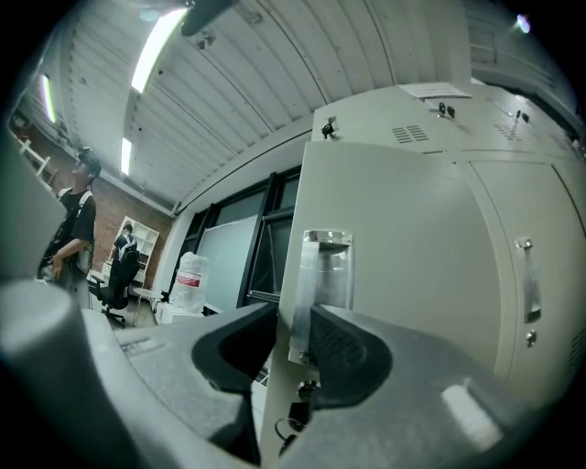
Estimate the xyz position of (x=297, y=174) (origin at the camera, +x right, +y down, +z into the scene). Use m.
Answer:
(0.054, -0.789, 1.727)

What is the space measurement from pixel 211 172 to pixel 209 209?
79.1cm

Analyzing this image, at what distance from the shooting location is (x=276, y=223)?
1.466 m

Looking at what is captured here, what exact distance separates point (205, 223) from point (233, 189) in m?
1.027

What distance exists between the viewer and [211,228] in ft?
7.971

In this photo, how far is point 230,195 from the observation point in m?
2.410

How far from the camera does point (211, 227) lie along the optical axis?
8.364 ft

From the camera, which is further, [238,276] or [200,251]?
[200,251]

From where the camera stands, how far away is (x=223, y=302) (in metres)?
1.442

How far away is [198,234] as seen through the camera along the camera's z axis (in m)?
2.454

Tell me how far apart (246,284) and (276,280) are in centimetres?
31.7

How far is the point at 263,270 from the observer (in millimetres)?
1367

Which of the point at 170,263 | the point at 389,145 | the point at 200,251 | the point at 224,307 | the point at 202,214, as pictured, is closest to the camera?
the point at 389,145

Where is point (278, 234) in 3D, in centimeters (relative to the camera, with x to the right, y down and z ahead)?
(-15.1, 0.3, 145.9)

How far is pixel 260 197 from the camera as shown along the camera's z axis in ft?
6.569

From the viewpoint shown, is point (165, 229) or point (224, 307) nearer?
point (224, 307)

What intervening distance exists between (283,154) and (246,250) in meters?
1.235
